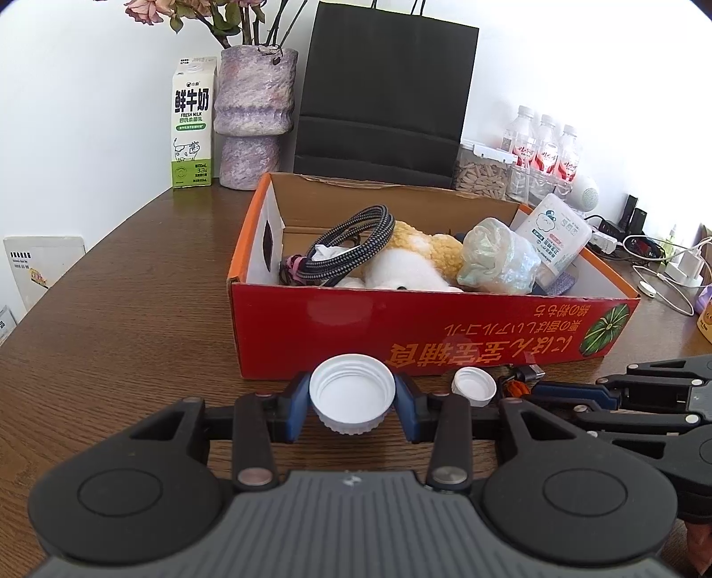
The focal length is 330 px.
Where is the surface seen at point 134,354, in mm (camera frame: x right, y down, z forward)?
(-153, 40, 194)

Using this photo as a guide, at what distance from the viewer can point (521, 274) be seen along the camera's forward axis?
0.225 m

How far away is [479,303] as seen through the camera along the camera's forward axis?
0.179 m

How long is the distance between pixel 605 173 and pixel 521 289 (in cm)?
67.8

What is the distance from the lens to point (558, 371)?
23.2cm

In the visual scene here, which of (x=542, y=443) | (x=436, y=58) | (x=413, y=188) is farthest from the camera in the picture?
(x=436, y=58)

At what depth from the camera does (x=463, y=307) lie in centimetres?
17.8

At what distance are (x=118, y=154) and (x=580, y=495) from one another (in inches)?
32.15

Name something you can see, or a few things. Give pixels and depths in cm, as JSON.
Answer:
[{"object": "vase", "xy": [254, 116], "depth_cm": 42.9}, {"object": "plush toy", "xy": [414, 262], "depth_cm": 23.2}, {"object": "cotton-swab pack", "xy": [556, 236], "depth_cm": 28.1}, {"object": "cap", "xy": [352, 391], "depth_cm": 13.8}, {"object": "table", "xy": [111, 311], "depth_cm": 22.4}, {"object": "paper bag", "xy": [383, 94], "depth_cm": 43.3}]

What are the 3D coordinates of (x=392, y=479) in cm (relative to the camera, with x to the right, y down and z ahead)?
(0.8, 3.6, 5.8)

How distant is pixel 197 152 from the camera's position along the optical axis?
47.7 centimetres

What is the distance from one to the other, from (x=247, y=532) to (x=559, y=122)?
789 millimetres

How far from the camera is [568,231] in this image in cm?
27.3

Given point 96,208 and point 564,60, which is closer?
point 564,60

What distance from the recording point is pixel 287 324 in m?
0.168

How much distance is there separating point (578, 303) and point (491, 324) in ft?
0.244

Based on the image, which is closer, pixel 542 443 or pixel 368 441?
pixel 542 443

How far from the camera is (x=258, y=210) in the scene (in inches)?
9.66
